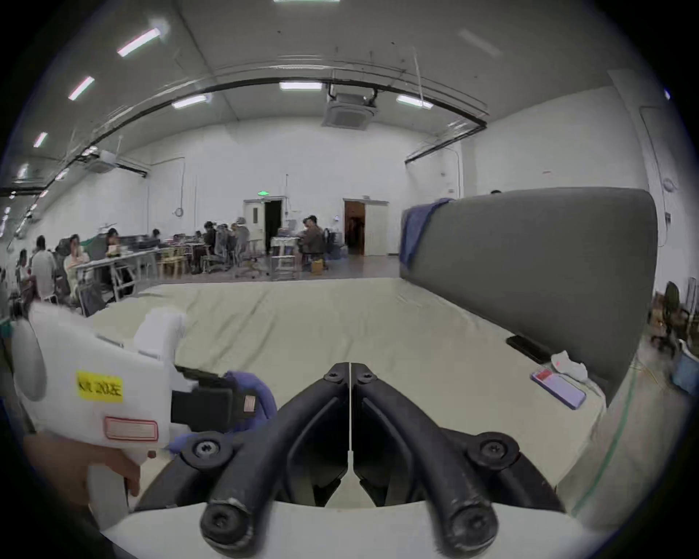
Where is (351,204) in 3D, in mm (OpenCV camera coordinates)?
(89, -2707, 7159)

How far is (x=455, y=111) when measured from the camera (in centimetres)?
308.5

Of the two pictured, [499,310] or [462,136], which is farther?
[462,136]

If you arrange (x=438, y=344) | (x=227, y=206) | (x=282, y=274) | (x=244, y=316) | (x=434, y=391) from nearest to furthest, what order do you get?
(x=434, y=391)
(x=438, y=344)
(x=244, y=316)
(x=282, y=274)
(x=227, y=206)

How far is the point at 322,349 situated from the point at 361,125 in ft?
15.41

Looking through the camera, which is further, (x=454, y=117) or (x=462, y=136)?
(x=454, y=117)

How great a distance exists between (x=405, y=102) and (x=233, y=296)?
7193 mm

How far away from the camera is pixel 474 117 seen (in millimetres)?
3156

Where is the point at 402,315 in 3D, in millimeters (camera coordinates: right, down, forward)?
(209, 142, 792)

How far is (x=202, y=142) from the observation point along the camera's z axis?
524.8 cm

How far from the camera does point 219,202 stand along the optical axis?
6.00m

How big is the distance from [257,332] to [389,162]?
7.96m

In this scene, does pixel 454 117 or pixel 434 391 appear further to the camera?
pixel 454 117

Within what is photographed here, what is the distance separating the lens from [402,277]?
146.4 centimetres

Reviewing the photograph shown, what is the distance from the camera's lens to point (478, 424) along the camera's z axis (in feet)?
0.87

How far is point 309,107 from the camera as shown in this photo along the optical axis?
5.28 m

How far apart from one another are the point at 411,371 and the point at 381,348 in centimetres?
12.6

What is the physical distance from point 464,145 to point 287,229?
7.13 m

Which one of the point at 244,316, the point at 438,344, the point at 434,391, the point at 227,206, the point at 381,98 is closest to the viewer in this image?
the point at 434,391

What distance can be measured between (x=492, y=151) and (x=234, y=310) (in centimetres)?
844.7

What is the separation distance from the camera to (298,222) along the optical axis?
22.247ft

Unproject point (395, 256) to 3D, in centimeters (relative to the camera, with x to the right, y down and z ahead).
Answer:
(173.1, -85.4, 754.4)

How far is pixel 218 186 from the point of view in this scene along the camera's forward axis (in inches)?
230.40
